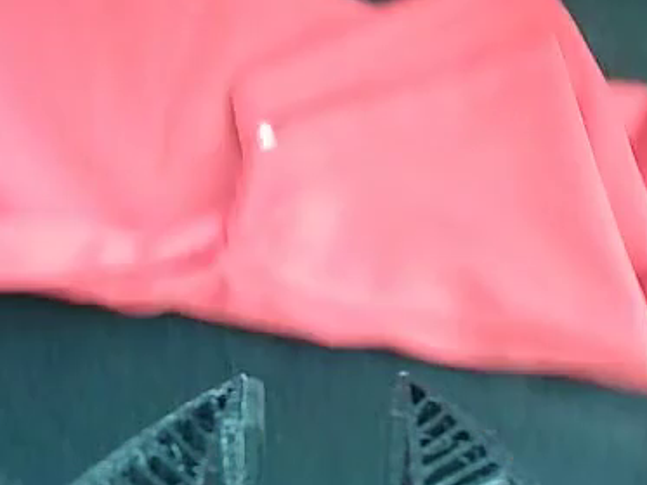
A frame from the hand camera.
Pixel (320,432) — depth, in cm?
The camera is 28.3 cm from pixel (320,432).

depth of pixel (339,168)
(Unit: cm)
Maybe 27.5 cm.

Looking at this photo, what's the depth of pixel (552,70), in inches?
Roughly 11.0 in.

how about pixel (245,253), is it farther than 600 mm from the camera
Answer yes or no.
No

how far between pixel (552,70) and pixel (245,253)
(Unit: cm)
It's about 12.3 cm.

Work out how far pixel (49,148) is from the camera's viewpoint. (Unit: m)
Pixel (49,148) sits about 0.269 m away.

